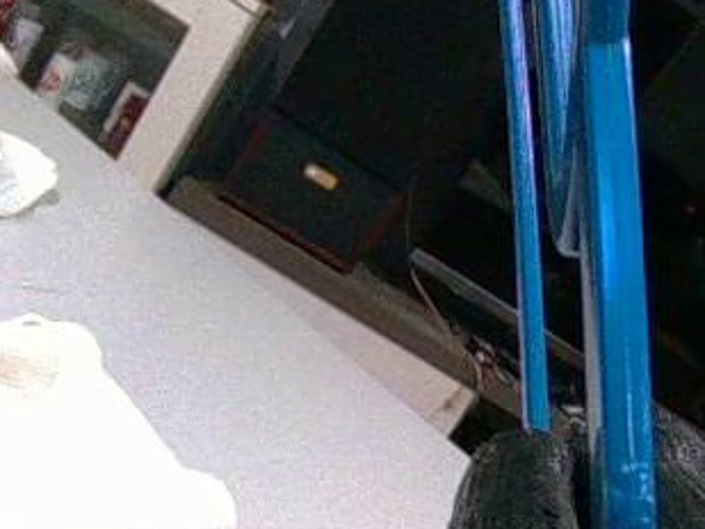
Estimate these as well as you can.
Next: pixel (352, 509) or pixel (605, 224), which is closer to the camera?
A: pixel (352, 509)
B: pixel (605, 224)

B

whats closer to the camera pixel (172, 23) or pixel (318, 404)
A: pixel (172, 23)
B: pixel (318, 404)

B

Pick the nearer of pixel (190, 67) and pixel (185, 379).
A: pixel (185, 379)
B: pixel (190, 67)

A

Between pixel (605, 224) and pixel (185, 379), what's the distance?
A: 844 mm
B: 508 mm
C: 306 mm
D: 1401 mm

B

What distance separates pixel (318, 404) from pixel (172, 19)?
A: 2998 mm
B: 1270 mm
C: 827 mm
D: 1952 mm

C

